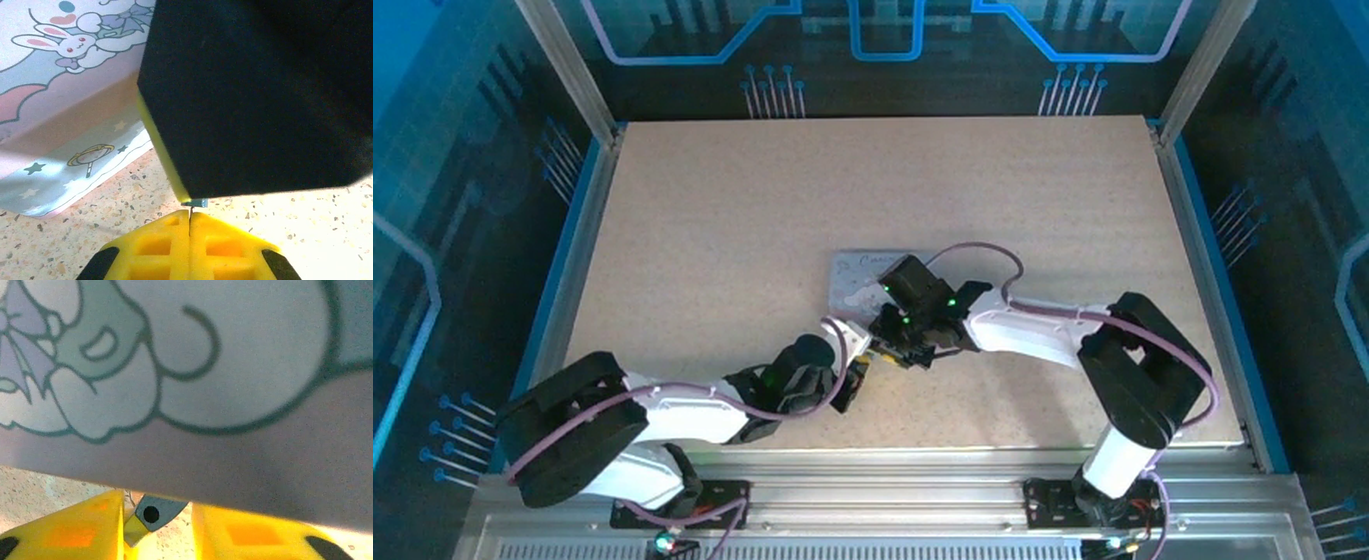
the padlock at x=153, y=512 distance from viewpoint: 11 centimeters
